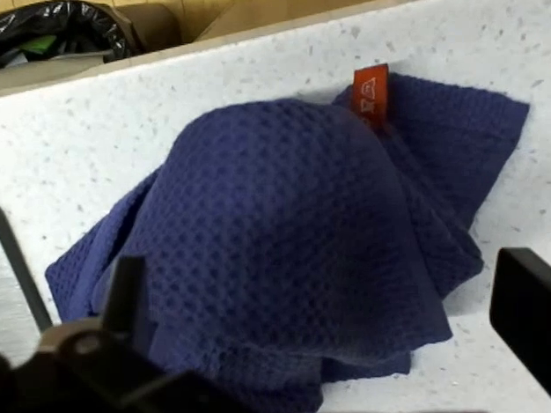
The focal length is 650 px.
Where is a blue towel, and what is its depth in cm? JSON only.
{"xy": [294, 223], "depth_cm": 19.1}
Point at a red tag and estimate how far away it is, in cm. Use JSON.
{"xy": [368, 89], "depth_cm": 24.0}
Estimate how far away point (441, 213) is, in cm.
23.8
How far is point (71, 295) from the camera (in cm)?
25.2
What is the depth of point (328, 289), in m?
0.194
